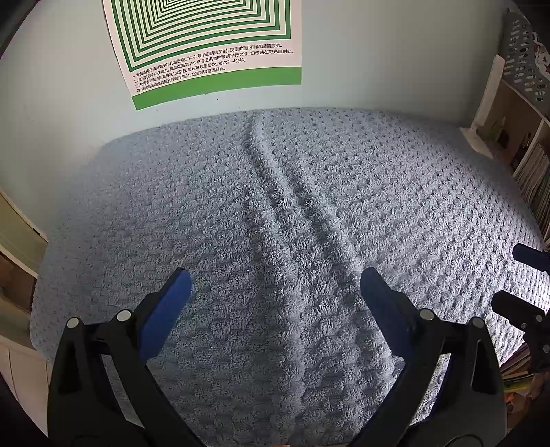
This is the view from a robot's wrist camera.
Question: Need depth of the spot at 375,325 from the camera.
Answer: 21.5 cm

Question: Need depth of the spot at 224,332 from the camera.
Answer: 22.5 cm

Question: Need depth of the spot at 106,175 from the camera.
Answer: 42.3 cm

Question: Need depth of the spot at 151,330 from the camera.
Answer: 6.4 cm

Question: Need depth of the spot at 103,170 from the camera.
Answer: 44.0 cm

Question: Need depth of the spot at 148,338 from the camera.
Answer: 6.1 cm

